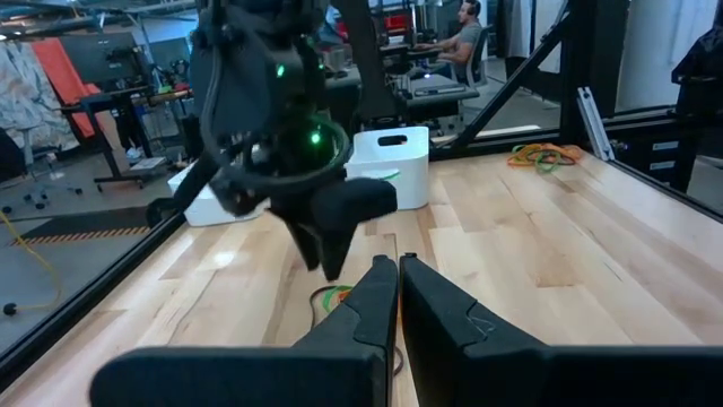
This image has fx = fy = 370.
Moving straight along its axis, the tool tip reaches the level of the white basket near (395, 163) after 0.391 meters.
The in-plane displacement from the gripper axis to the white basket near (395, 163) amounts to 0.031 meters to the right and 0.058 meters down.
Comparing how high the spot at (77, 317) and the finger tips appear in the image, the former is lower.
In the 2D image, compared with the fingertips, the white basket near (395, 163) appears higher.
